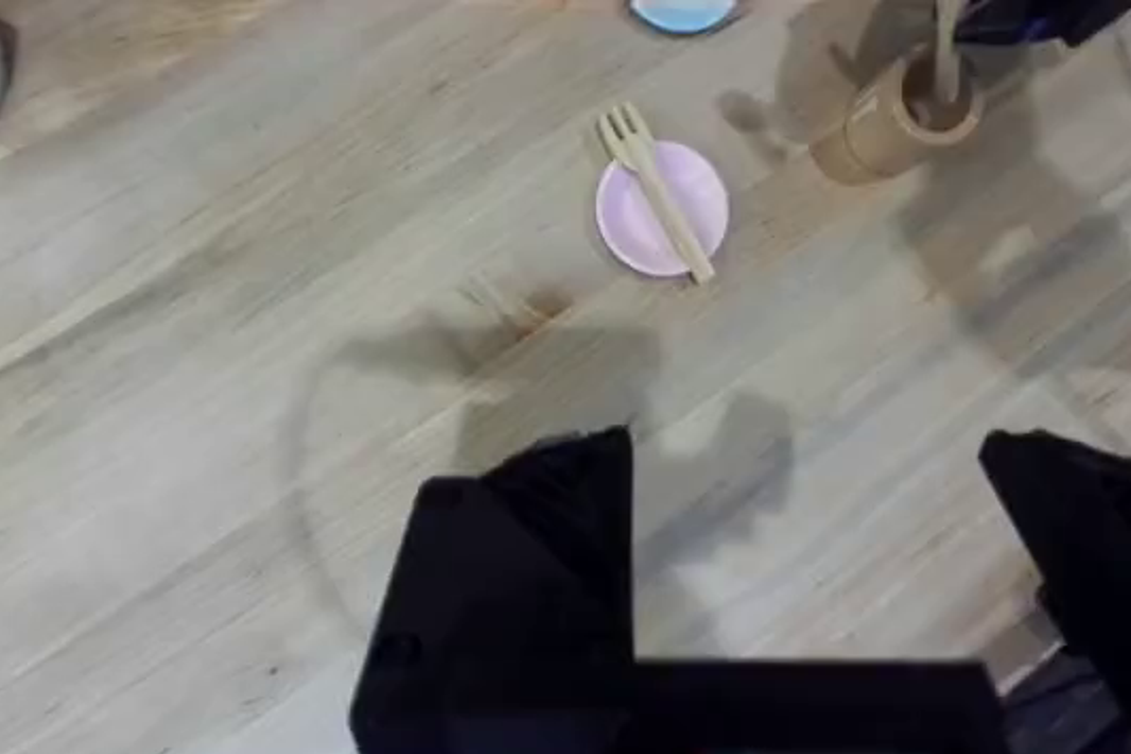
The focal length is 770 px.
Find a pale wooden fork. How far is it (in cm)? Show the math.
Pixel: (627, 136)
Edge pixels: (613, 108), (700, 283)
Size in the image = √((700 - 613)² + (283 - 108)²) = 195 px
Real size ≈ 11.6 cm
Depth = focal length · real size / size in the image = 770 · 11.6 / 195 = 45.8 cm
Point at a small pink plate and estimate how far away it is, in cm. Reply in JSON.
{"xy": [627, 221], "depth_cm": 45.4}
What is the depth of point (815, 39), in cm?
48.2
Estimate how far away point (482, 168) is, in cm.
44.7
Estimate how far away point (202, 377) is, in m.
0.42
